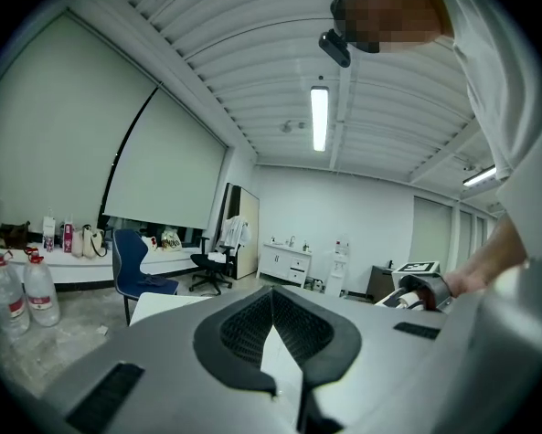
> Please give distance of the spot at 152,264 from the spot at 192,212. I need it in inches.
Straight line: 44.6 inches.
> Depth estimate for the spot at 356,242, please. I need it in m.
Roughly 2.880 metres from the viewpoint.
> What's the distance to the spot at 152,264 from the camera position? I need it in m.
Looks like 1.541 metres.
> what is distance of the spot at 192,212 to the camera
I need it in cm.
About 235.1 centimetres from the camera.
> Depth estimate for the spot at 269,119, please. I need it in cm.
Depth: 226.0 centimetres.
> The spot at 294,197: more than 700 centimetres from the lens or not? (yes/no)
no
